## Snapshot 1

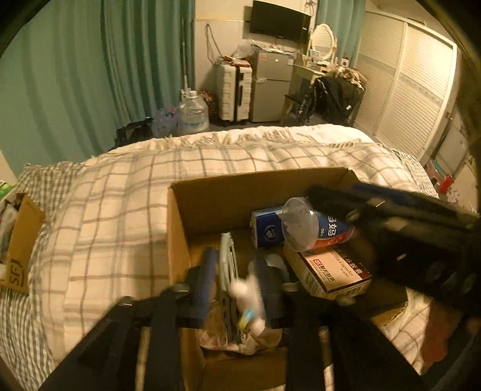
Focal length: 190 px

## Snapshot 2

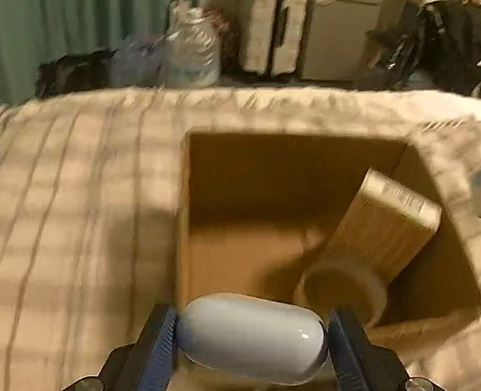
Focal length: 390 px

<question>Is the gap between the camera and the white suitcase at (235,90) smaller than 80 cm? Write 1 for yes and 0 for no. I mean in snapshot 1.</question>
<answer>0</answer>
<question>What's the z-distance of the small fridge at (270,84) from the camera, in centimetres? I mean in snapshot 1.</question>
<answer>~151.6 cm.</answer>
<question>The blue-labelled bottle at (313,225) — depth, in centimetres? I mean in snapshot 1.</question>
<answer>~16.6 cm.</answer>
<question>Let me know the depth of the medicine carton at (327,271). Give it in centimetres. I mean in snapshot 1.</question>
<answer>~16.3 cm.</answer>
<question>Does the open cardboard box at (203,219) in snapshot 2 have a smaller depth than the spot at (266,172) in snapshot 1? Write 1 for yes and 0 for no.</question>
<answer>0</answer>
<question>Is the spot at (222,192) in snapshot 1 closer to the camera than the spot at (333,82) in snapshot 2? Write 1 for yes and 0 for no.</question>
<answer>1</answer>
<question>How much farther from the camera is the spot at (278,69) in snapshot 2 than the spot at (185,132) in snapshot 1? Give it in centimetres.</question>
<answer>51.6 cm.</answer>
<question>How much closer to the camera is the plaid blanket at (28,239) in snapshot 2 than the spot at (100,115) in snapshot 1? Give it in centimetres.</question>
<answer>85.2 cm.</answer>
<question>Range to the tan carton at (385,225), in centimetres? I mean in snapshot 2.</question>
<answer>~30.5 cm.</answer>
